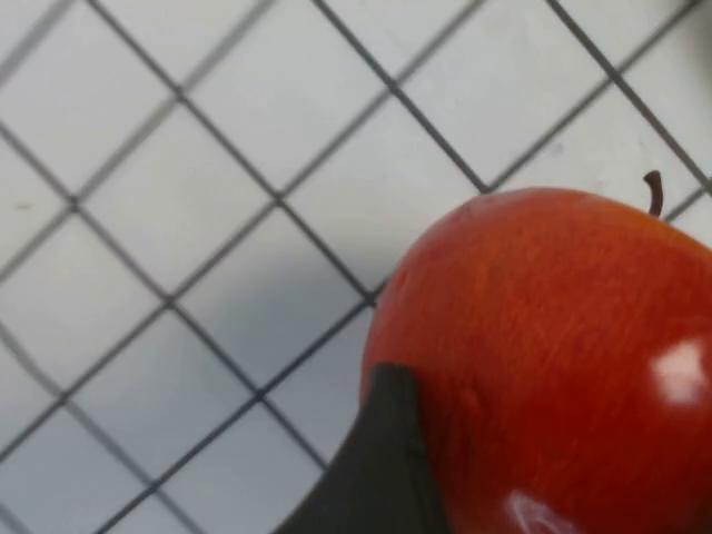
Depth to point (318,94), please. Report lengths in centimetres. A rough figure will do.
around 19 cm
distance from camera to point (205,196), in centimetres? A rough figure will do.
around 20 cm
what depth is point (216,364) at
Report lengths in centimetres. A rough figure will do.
around 21 cm
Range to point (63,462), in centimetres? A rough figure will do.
around 22 cm
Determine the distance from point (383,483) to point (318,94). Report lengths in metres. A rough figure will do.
around 0.14 m
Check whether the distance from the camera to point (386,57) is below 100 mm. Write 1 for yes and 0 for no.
0
